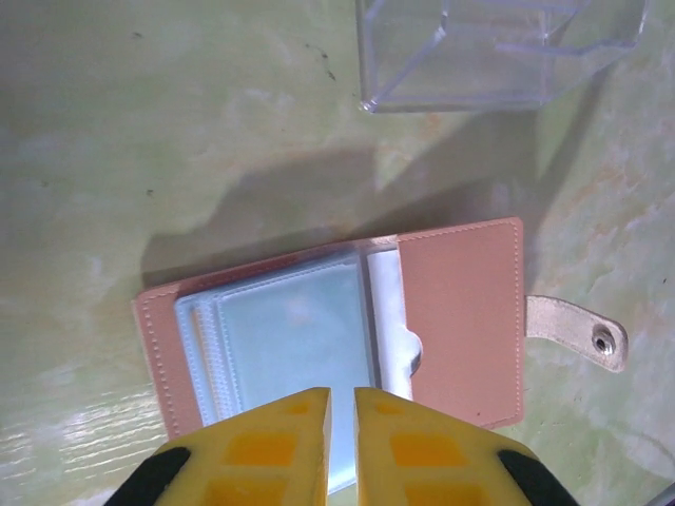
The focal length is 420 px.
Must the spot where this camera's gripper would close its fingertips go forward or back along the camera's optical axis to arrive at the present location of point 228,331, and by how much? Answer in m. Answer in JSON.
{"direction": "forward", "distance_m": 0.047}

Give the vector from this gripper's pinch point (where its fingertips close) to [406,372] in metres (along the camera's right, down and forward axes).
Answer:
(0.029, 0.023, 0.087)

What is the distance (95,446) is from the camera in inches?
5.49

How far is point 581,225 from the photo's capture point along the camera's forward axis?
243 mm

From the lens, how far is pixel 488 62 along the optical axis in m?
0.190

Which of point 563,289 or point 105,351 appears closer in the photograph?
point 105,351

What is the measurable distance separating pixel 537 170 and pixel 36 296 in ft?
0.738

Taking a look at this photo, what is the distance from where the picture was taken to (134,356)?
0.141 metres

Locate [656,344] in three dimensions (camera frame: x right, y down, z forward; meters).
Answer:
(0.240, 0.069, 0.309)

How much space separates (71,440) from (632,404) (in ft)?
1.165

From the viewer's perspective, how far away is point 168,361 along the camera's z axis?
14.5 centimetres

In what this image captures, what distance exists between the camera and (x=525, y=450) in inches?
2.57

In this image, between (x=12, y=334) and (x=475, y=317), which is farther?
(x=475, y=317)

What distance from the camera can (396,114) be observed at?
0.173 metres

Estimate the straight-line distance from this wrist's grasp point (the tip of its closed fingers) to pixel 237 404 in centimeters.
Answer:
7.0

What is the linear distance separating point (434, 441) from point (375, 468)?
0.049ft

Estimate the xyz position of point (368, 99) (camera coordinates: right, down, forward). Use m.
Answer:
(0.012, -0.061, 0.165)

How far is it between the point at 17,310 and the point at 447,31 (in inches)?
7.50

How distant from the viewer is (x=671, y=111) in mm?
266

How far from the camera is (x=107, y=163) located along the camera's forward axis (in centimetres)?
12.8

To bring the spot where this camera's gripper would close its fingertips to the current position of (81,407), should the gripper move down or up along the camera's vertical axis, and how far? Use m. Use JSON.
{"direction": "down", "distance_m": 0.021}

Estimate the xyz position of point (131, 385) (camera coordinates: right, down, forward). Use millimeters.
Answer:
(-71, 46, 142)

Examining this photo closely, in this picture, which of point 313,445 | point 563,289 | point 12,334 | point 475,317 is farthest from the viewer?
point 563,289

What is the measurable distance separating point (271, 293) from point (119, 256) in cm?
5.1

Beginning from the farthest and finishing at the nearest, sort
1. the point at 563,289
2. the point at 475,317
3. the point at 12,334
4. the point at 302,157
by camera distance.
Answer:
the point at 563,289
the point at 475,317
the point at 302,157
the point at 12,334

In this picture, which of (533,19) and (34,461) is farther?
(533,19)
